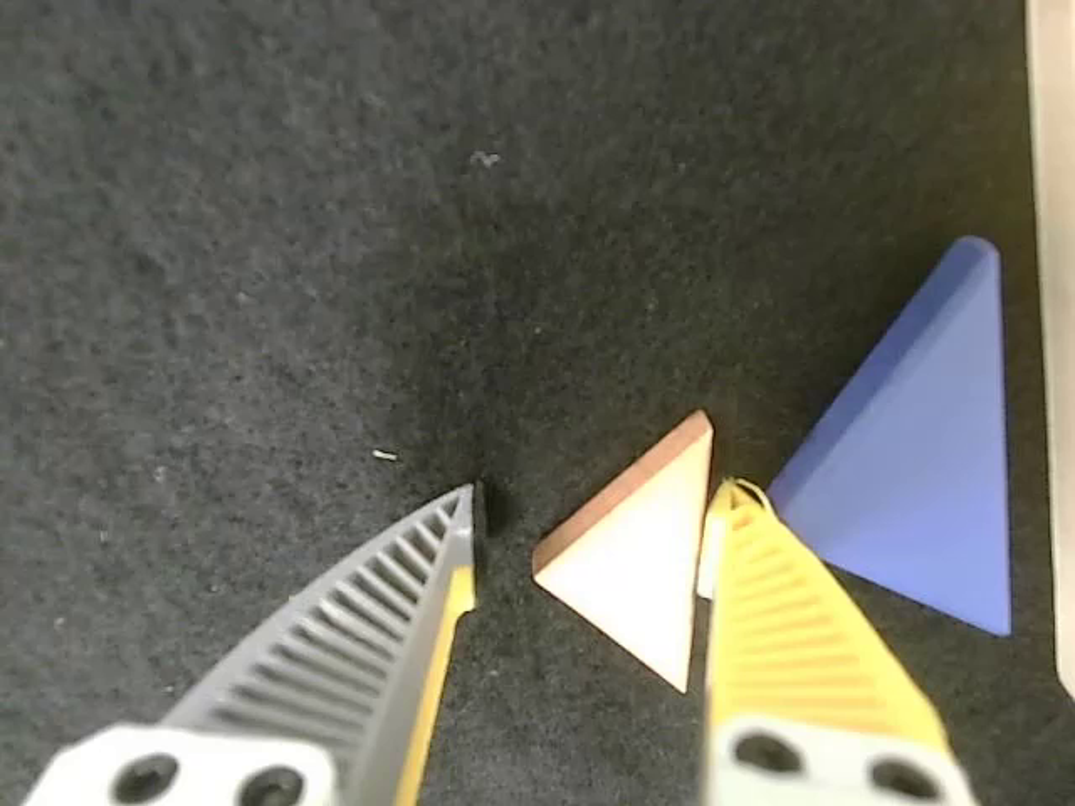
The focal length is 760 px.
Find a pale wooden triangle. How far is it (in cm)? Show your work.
Pixel: (634, 556)
Opposite edges: (548, 537), (699, 553)
Apparent size = sqrt((699 - 548)^2 + (553 - 537)^2) = 152 px
Actual size: about 2.3 cm
Distance = focal length * actual size / apparent size = 760 * 2.3 / 152 = 11.5 cm
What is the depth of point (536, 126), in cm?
9.1
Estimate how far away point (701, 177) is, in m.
0.094
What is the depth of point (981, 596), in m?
0.115
